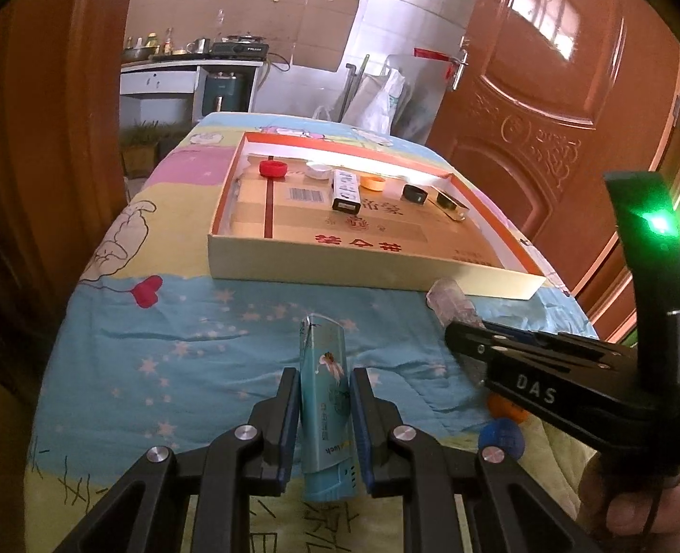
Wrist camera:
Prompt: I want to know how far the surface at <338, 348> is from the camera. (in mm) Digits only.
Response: 126

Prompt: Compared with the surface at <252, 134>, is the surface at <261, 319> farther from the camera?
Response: Nope

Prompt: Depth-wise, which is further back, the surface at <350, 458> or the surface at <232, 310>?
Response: surface at <232, 310>

